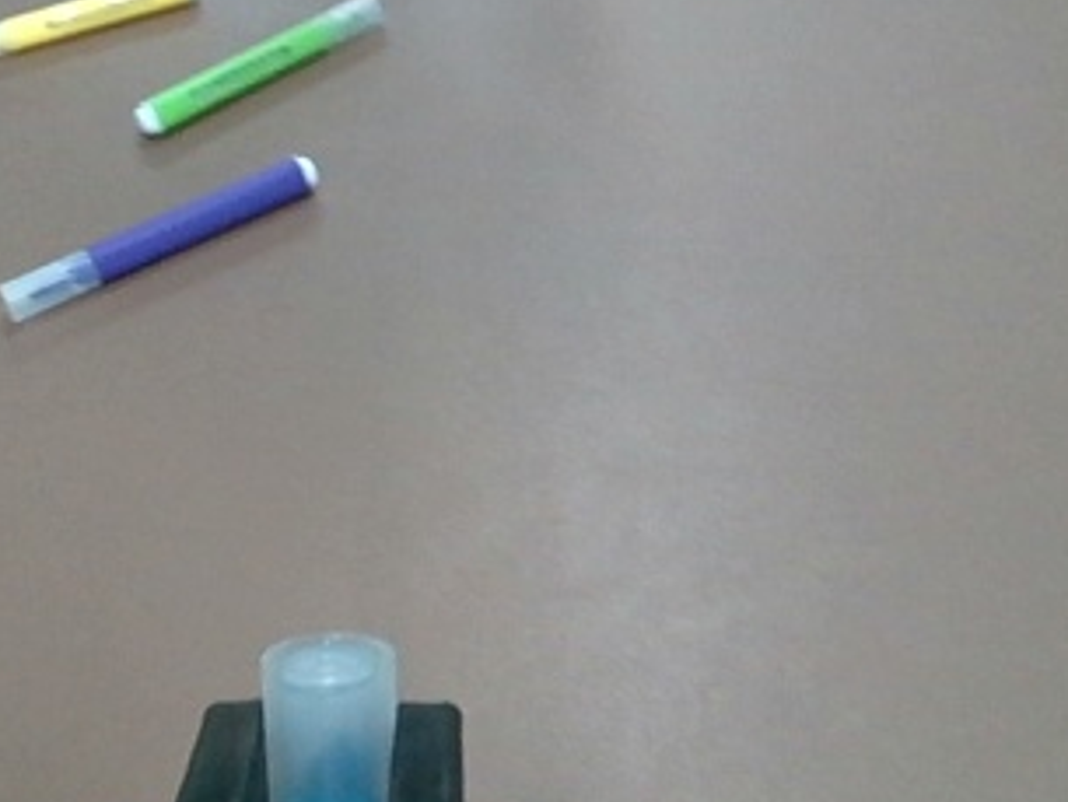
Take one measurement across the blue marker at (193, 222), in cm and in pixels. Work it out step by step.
True span: about 13.1 cm
Opposite edges: (4, 306), (314, 169)
Span in pixels = sqrt((314 - 4)^2 + (306 - 169)^2) = 339 px
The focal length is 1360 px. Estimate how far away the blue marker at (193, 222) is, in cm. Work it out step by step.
Distance = focal length * true span / span in pixels = 1360 * 13.1 / 339 = 52.6 cm
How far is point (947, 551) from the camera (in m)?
0.385
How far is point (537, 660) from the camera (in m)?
0.371
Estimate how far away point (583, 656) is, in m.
0.371
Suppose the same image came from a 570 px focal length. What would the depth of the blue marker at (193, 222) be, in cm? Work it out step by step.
Distance = focal length * true span / span in pixels = 570 * 13.1 / 339 = 22.0 cm
